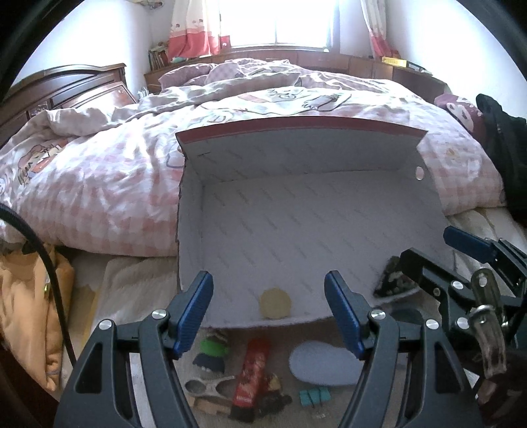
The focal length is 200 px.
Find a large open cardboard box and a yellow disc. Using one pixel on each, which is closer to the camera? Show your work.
Large open cardboard box: pixel (296, 210), depth ≈ 22.3 cm
Yellow disc: pixel (275, 302), depth ≈ 17.7 cm
Compare the depths: 17.7 < 22.3
Answer: yellow disc
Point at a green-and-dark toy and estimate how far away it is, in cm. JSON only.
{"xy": [212, 354], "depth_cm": 14.4}
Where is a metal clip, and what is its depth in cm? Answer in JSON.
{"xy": [207, 387], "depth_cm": 12.5}
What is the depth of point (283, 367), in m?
0.146
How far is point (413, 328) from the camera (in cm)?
6.2
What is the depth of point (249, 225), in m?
0.217
